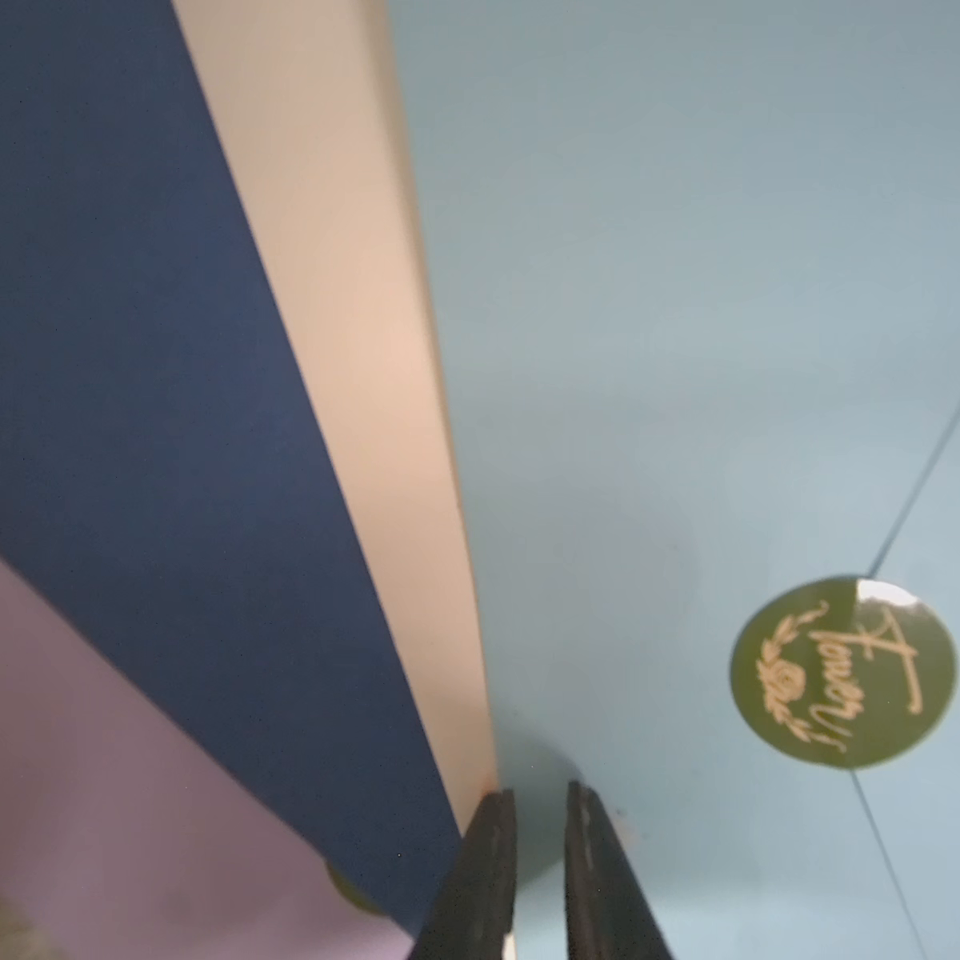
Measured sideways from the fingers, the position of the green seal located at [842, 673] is 51 mm to the right.
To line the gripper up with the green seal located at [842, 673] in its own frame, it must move 22 mm up.
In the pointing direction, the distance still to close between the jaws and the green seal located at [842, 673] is 7 mm.
